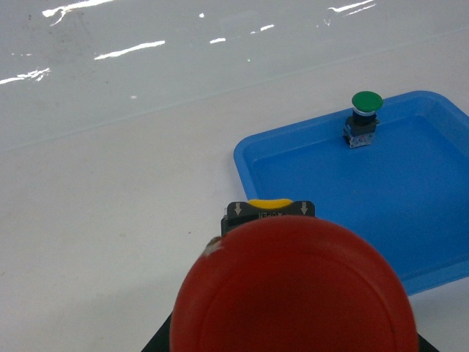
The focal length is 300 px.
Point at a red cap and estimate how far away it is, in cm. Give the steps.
Pixel: (289, 284)
Endpoints: (183, 283), (400, 283)
Apparent size = 400 - 183 = 217 px
Actual size ≈ 4.8 cm
Distance = focal length * actual size / apparent size = 300 * 4.8 / 217 = 6.6 cm
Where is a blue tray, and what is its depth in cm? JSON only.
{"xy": [398, 190], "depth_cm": 38.0}
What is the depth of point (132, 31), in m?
0.489
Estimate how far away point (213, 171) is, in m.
0.439
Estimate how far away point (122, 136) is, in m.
0.519
